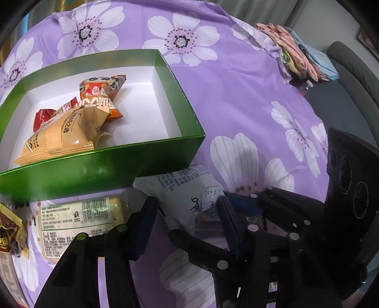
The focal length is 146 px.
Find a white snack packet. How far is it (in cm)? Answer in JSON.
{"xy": [187, 194], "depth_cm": 10.9}
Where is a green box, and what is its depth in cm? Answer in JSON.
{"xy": [102, 170], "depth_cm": 9.3}
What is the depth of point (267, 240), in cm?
6.2
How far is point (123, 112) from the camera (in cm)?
18.5
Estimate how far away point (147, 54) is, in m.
0.18
